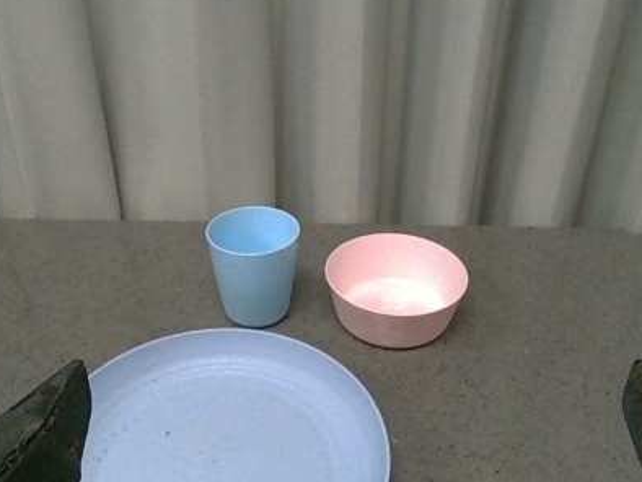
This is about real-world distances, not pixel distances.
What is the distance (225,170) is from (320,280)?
16.0 cm

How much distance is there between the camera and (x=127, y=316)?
22.39 inches

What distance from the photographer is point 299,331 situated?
55.5 centimetres

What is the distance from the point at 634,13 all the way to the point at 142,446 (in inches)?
23.39

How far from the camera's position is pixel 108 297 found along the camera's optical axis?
1.942ft

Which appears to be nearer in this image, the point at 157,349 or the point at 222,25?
the point at 157,349

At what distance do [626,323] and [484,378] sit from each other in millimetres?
156

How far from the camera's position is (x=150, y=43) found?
2.032ft

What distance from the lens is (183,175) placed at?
692mm

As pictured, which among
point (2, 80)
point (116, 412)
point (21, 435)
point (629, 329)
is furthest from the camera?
point (2, 80)

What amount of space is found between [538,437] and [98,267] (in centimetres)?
42.5

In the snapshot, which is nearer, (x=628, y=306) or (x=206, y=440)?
(x=206, y=440)

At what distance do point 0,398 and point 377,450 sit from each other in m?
0.286

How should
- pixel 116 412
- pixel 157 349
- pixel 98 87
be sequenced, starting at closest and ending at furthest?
pixel 116 412, pixel 157 349, pixel 98 87

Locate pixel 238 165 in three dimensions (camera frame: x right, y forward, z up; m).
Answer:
(-0.087, 0.680, 0.080)

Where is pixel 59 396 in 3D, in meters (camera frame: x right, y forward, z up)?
(-0.035, 0.086, -0.021)

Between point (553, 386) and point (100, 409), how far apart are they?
0.336 m

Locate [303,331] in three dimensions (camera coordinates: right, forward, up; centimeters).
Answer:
(-1.5, 55.5, -7.7)

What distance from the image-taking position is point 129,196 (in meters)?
0.717

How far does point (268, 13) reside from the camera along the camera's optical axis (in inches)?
24.06

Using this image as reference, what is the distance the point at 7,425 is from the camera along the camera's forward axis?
80 millimetres

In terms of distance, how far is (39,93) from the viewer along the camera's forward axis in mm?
621

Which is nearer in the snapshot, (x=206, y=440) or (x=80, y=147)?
(x=206, y=440)
